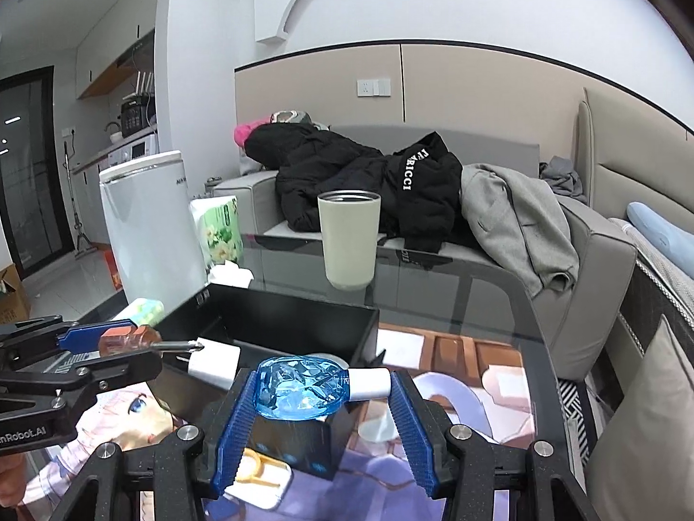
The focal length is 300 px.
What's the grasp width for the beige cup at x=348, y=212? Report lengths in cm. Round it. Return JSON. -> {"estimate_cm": 7}
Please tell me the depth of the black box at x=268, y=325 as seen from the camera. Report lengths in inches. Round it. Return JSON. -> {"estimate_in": 11}
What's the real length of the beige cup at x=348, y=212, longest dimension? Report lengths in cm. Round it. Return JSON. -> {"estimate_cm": 15}
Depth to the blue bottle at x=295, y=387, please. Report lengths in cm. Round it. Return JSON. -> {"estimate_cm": 11}
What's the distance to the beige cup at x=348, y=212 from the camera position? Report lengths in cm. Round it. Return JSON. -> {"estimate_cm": 35}
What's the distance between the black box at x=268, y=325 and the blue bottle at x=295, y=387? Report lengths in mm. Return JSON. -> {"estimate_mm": 179}
